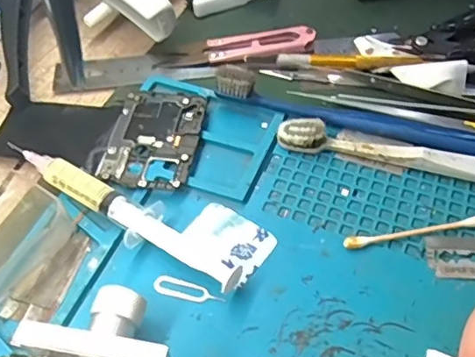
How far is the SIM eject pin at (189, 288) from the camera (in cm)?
24.3
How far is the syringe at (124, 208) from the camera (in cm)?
26.1
